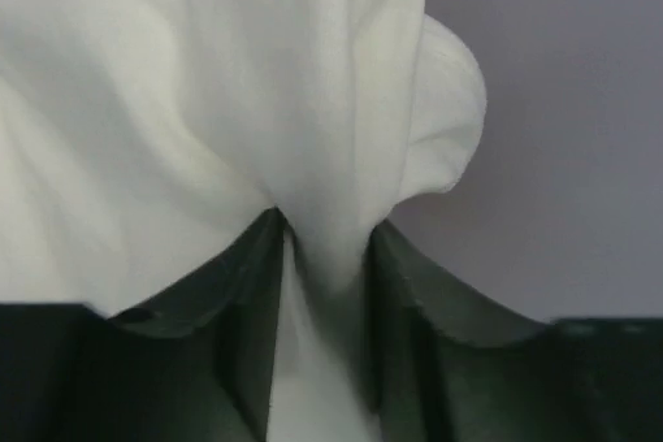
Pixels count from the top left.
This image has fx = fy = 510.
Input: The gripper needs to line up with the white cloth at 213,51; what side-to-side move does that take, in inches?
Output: 1.3 inches to the left
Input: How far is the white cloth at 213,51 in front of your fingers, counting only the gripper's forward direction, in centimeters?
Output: 4.1 centimeters
